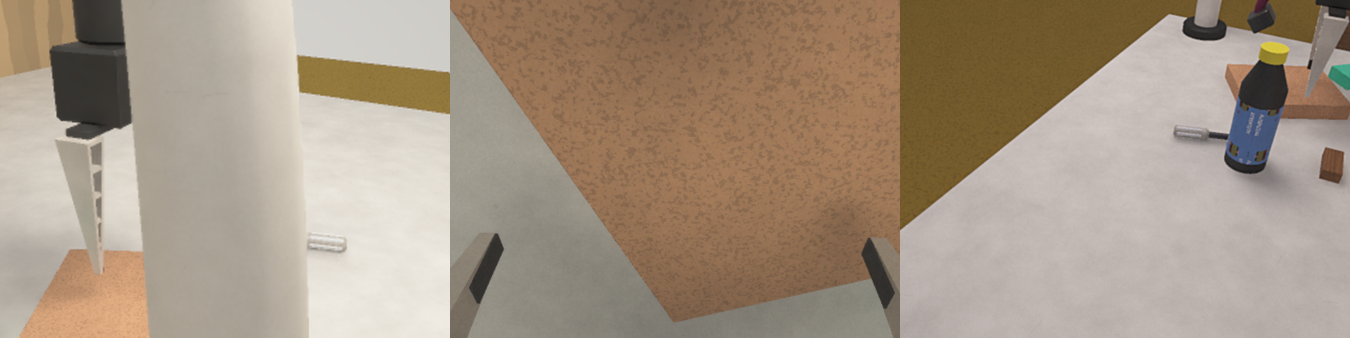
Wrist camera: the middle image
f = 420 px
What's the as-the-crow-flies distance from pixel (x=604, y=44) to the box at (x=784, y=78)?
1.7 inches
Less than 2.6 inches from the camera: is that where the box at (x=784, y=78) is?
no
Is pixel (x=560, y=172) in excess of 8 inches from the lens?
no
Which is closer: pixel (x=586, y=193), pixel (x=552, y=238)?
pixel (x=586, y=193)
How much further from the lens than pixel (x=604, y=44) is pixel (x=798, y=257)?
1.7 inches
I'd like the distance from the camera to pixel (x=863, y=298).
7.6 inches
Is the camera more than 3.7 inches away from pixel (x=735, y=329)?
yes
